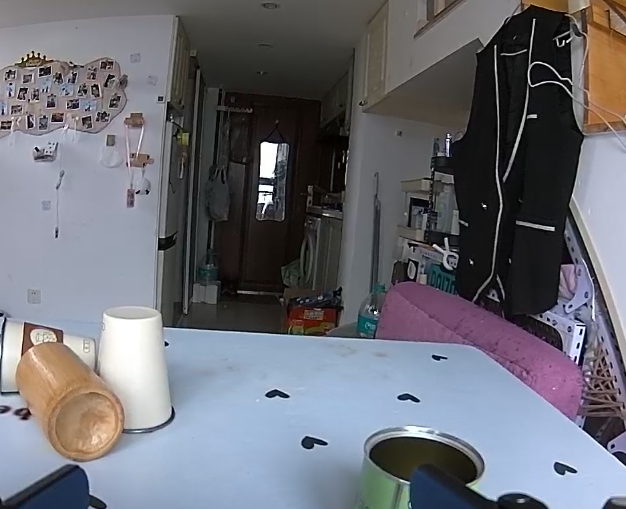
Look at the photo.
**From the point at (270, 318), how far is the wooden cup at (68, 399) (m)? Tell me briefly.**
Straight line: 3.5m.

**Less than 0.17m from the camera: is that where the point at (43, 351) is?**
no

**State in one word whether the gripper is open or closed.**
Open

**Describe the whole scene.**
A white table with black heart shapes stands in a home, holding some cups, a wooden cup-like object on its side and an open green can. A pink padded seat back and a hanging black vest are on the right, and a photo display hangs on the left wall. A hallway in the background leads to a dark brown door.

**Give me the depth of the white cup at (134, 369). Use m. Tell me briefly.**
0.4m or so.

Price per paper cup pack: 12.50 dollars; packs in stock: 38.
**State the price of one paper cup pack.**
One paper cup pack costs 12.50 dollars.

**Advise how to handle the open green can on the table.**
Grip it gently around its outer side and keep clear of the metal rim, which may be sharp.

